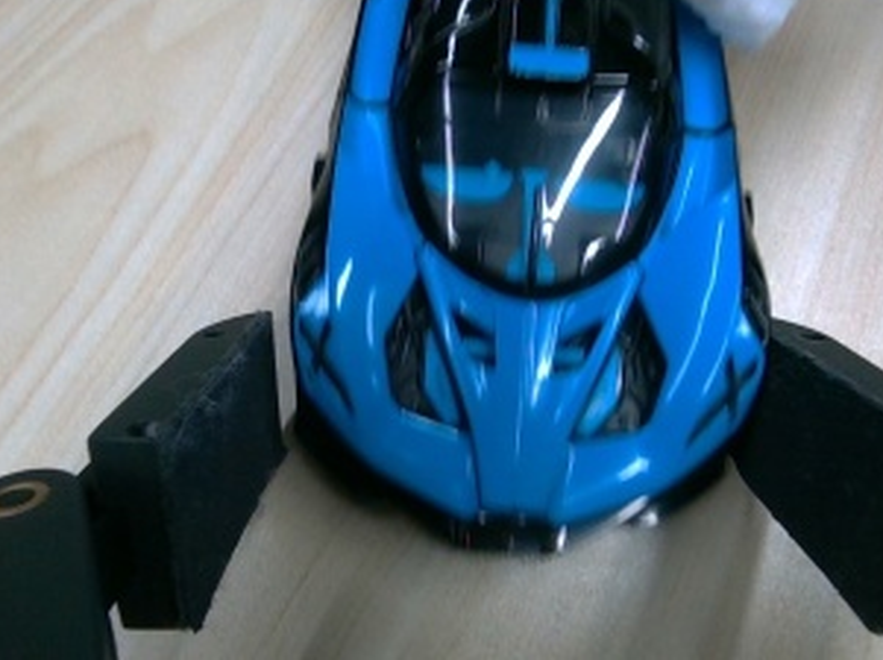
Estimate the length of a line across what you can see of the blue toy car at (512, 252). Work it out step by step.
Real size ≈ 5.8 cm
Endpoints: (300, 252), (755, 252)
Size in the image = 755 - 300 = 455 px
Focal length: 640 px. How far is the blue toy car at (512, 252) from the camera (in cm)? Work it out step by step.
Distance = focal length * real size / size in the image = 640 * 5.8 / 455 = 8.2 cm
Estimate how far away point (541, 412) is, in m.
0.073
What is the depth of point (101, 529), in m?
0.062
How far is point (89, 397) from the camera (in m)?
0.108
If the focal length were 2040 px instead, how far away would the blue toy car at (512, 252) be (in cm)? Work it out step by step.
Distance = focal length * real size / size in the image = 2040 * 5.8 / 455 = 26.0 cm
